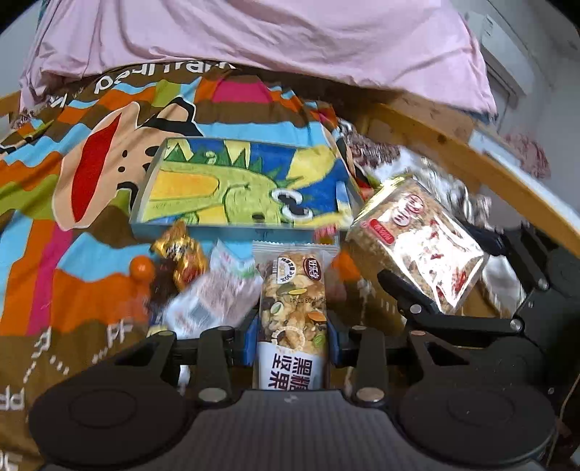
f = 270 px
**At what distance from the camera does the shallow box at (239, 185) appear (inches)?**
17.7 in

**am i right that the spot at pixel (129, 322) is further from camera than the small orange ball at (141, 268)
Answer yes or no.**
No

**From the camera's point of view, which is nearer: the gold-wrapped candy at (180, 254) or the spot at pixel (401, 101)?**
The gold-wrapped candy at (180, 254)

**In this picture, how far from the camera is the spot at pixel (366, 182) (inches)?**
20.5 in

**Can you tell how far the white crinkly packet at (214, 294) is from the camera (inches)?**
10.0 in

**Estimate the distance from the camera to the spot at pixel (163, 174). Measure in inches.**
16.8 in

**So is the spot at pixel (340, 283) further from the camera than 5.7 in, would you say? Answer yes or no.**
Yes

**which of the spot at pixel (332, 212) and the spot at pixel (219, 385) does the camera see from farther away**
The spot at pixel (332, 212)

